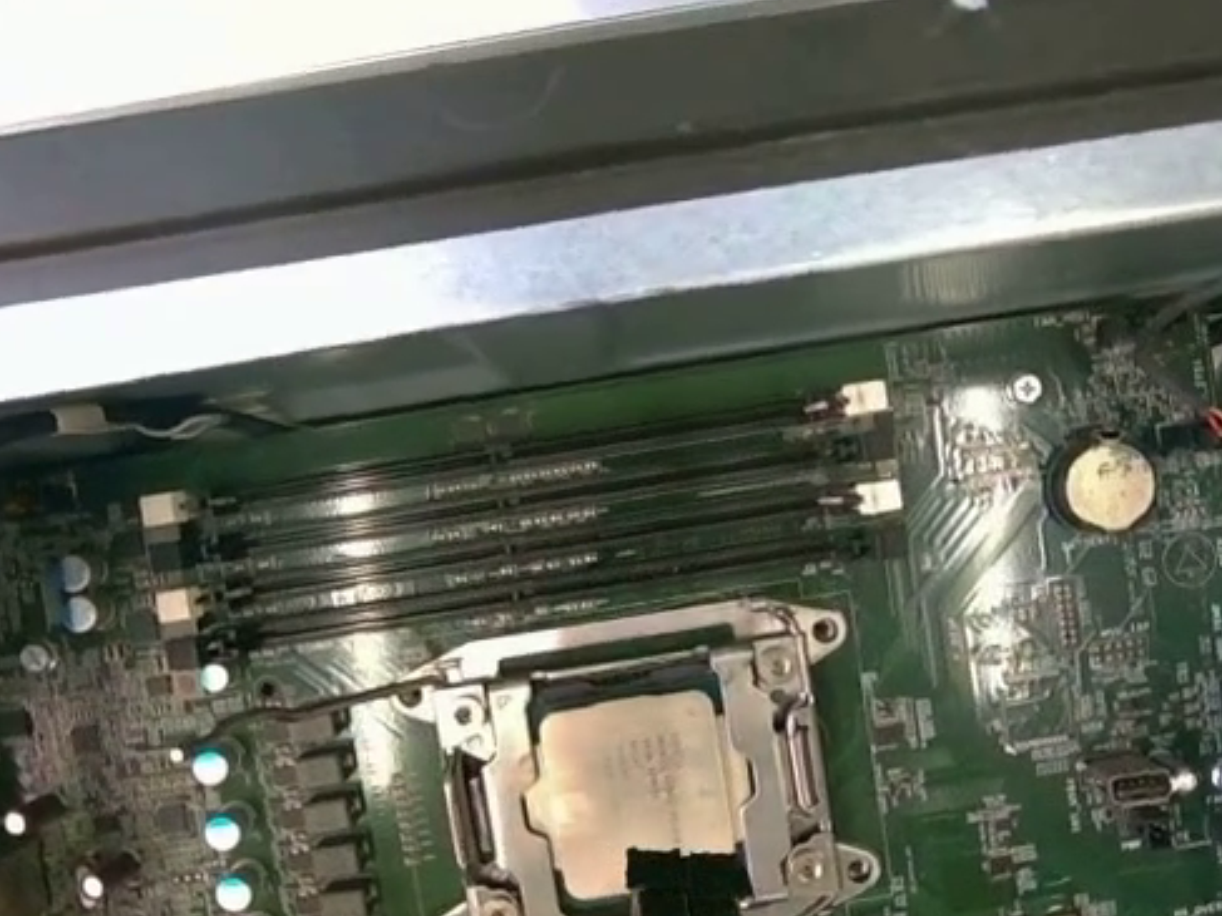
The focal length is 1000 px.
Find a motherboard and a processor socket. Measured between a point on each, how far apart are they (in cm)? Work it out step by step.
Motherboard: pixel (322, 713), depth ~ 22.0 cm
Processor socket: pixel (658, 729), depth ~ 22.0 cm
Difference in the image plane ~ 7.5 cm
Depth difference = 22.0 - 22.0 = 0.0 cm
Distance = sqrt(difference in the image plane**2 + depth difference**2) = sqrt(7.5**2 + 0.0**2) = 7.5 cm
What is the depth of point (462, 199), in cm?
7.2
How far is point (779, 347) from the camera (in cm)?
22.0
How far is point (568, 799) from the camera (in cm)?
22.1
